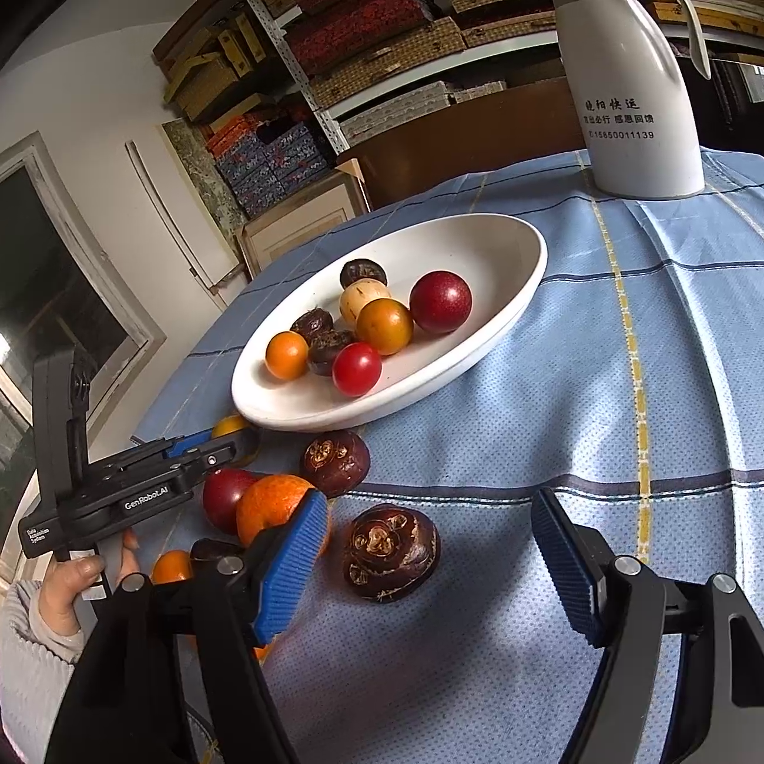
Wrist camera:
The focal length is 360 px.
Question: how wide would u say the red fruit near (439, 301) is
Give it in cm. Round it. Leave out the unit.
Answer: 4

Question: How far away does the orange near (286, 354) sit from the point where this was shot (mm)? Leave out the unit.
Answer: 252

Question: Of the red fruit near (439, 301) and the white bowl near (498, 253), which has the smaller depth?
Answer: red fruit

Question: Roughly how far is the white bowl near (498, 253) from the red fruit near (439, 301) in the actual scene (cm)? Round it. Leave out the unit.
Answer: 10

